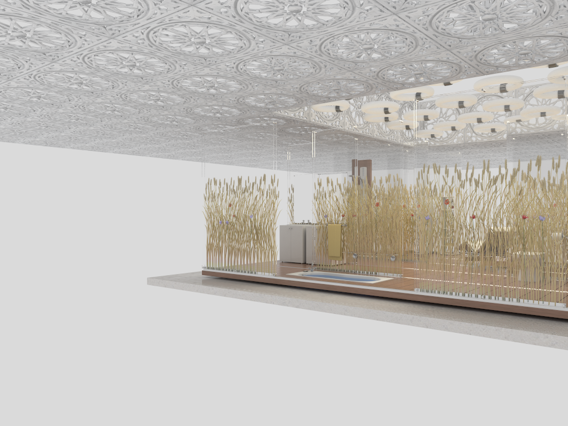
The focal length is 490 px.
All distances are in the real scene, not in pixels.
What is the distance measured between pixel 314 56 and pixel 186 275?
18.6 feet

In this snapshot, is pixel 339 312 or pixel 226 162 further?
pixel 226 162

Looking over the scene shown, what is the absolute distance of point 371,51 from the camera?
5263mm

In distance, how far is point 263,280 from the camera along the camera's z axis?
8.40m

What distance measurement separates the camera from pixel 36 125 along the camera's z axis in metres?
9.65

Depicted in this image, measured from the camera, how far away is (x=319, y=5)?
4113 millimetres

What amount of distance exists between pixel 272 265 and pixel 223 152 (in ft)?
7.58

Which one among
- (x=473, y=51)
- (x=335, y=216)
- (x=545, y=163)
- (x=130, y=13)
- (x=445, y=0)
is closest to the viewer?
(x=445, y=0)

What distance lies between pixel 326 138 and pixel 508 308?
176 inches

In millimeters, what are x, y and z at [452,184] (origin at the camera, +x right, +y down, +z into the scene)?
(2164, -359, 6301)

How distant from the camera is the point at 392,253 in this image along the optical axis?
26.9 ft

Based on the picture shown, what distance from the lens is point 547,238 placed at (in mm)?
5612

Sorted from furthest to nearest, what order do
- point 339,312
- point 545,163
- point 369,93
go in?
point 369,93 → point 339,312 → point 545,163

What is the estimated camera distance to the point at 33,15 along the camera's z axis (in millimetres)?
4284

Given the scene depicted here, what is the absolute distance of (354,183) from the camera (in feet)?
28.5

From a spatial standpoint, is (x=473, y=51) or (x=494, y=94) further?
(x=494, y=94)

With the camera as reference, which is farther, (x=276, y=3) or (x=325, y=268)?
(x=325, y=268)

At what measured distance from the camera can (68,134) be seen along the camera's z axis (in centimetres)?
1082

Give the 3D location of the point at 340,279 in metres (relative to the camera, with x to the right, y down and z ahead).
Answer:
(0.95, 1.11, 8.22)

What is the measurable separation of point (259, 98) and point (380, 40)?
2.83m

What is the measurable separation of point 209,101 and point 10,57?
285cm

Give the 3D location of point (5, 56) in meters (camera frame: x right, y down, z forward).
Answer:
(-3.06, -1.72, 5.41)

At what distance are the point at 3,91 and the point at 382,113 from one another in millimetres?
6609
